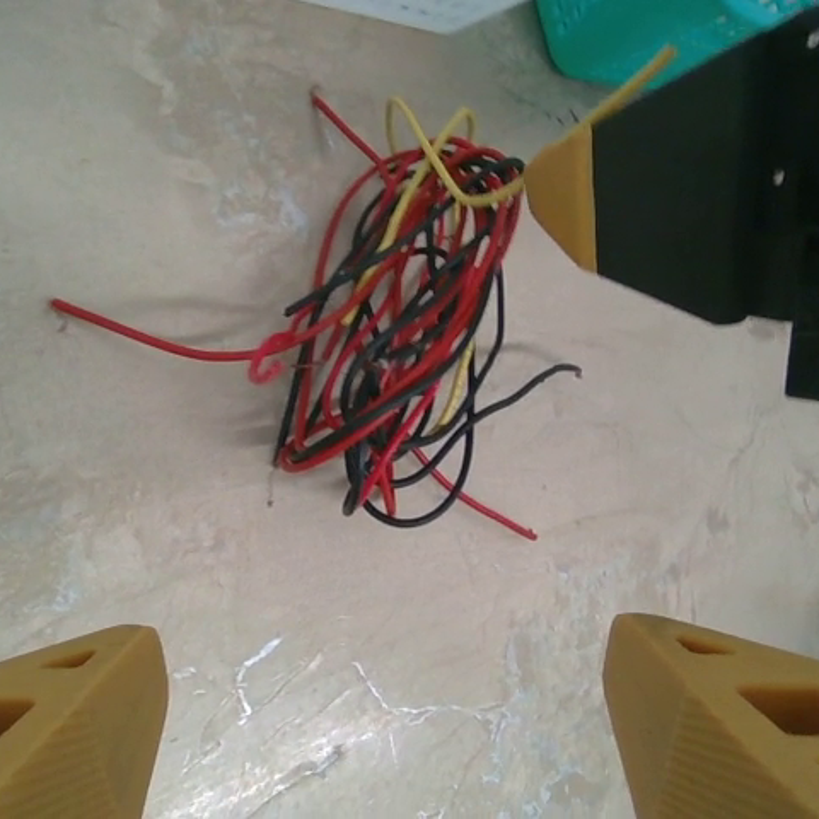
Lining the jaws up with the teal basket @ <603, 41> requires a translation of 11.9 cm to the right and 9.2 cm up.
Looking down the gripper's axis, the fingertips are behind the teal basket @ <603, 41> by 33.3 cm.
